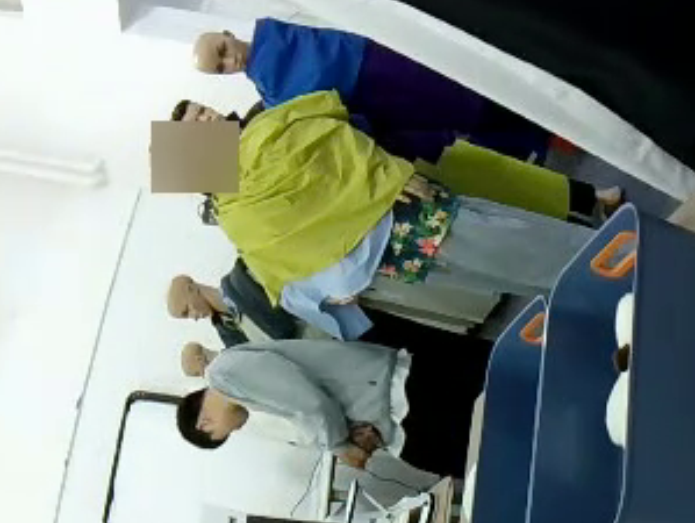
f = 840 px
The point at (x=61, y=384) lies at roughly 461 cm from the camera.
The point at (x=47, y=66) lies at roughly 435 cm from the camera.
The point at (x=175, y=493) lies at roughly 452 cm from the camera.
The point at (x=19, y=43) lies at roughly 420 cm from the camera.
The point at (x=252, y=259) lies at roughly 247 cm from the camera.
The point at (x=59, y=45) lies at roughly 423 cm from the camera.
